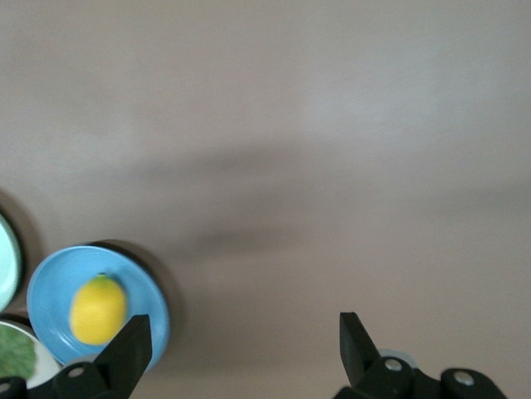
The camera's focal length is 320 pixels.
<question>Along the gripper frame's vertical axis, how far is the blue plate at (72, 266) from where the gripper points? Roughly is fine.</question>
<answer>The gripper should go 2 inches down.</answer>
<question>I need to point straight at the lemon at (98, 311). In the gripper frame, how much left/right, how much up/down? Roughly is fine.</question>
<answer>Shift 7 inches left and 4 inches down.</answer>
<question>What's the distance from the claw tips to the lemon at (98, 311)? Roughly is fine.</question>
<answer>12 inches, roughly.</answer>
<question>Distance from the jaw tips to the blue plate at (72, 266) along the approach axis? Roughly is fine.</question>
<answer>That'd be 10 inches.</answer>
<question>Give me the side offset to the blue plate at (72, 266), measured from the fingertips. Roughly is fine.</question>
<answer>10 inches left or so.</answer>
